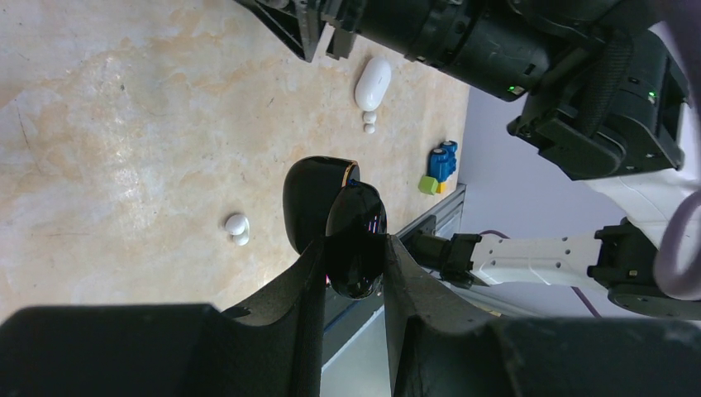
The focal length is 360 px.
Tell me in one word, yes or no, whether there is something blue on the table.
Yes

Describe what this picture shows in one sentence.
A black gripper holds a glossy black rounded object over a beige, stone-patterned table with small white items and colourful pieces on it, while a white and black robot arm reaches in from the right.

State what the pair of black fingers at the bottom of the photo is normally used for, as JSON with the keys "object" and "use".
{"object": "gripper fingers", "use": "grasping and holding objects"}

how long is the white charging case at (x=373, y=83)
Around 2.5 in, longest side.

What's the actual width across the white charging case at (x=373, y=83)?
1.3 in or so.

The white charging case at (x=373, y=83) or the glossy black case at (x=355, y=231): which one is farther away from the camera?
The white charging case, I'd say.

